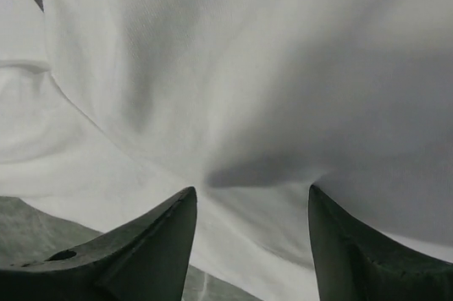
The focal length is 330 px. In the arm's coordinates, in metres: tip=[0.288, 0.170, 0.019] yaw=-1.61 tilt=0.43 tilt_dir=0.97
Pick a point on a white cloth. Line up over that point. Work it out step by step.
White cloth: pixel (245, 78)
Going straight down, the gripper lands at: (253, 192)
Error right in the picture: about -0.002 m
Error up in the picture: about 0.054 m
Picture right, in the arm's axes = (cos(yaw), sin(yaw)) = (cos(-1.61), sin(-1.61)) = (-0.039, -0.999)
Picture up, in the arm's axes = (-sin(yaw), cos(yaw)) = (0.999, -0.039)
Move = error right * picture right + error up * picture up = -0.002 * (-0.039, -0.999) + 0.054 * (0.999, -0.039) = (0.054, 0.000) m
Target = tip + move = (0.288, 0.170) + (0.054, 0.000) = (0.342, 0.170) m
Length of the move = sqrt(0.054^2 + 0.000^2) = 0.054 m
Lined up before moving (within 0.02 m)? 0.054 >= 0.02, so no
